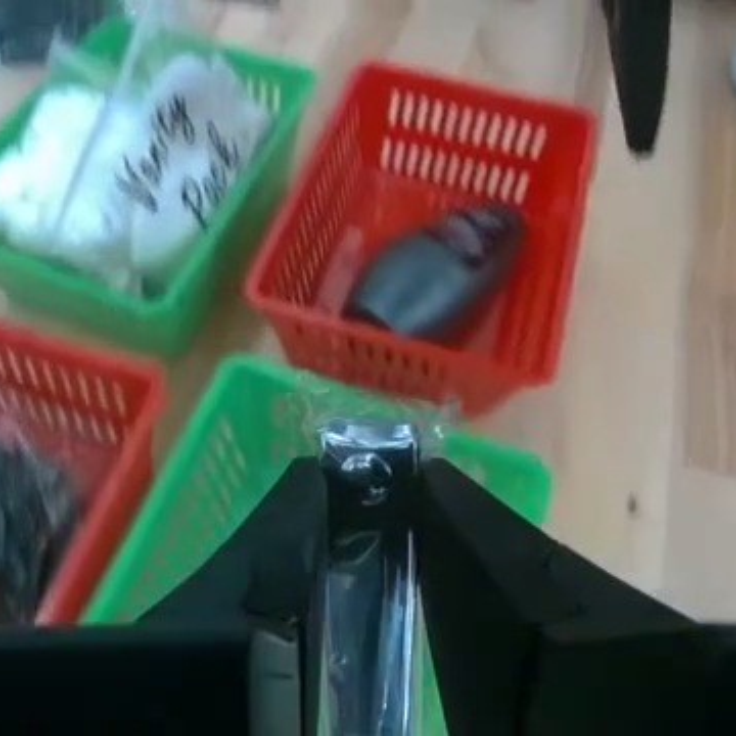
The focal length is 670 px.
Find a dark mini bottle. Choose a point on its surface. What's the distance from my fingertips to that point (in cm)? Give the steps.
Where the fingertips would meet: at (378, 490), depth ≈ 11.0 cm
Dark mini bottle: at (432, 270), depth ≈ 26.4 cm
Ahead = object depth - fingertip depth = 26.4 - 11.0 = 15.4 cm
Right of the fingertips ≈ 3.6 cm
Down from the fingertips ≈ -6.0 cm
Straight-line distance = sqrt(ahead^2 + right^2 + down^2) = sqrt(15.4^2 + 3.6^2 + (-6.0)^2) = 16.9 cm
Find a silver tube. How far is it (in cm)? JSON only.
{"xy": [362, 491], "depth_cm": 9.5}
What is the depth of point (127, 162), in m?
0.23
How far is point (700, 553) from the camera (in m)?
0.25
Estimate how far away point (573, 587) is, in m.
0.07
